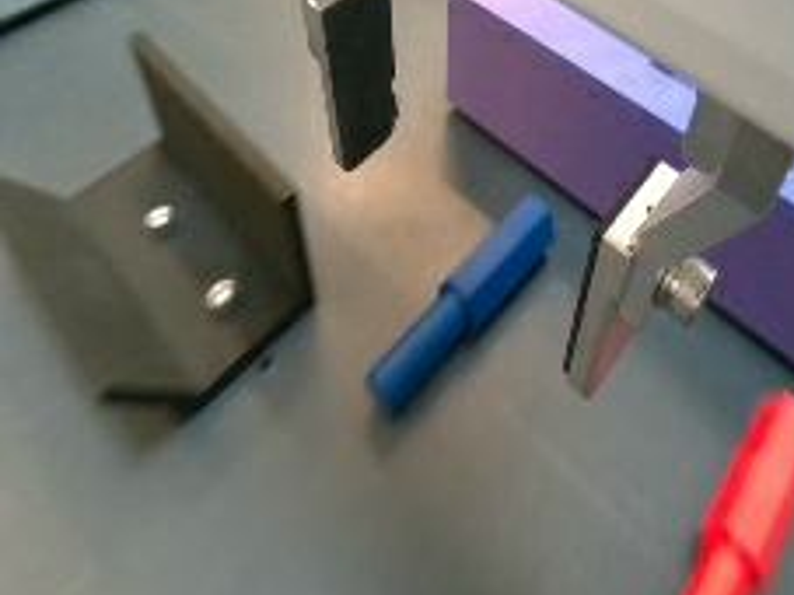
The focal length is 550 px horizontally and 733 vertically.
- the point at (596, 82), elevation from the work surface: 51 mm
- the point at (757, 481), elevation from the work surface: 20 mm
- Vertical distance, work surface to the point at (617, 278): 101 mm
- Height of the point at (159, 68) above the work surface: 47 mm
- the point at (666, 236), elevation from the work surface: 112 mm
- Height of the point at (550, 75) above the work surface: 44 mm
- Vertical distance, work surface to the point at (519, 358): 0 mm
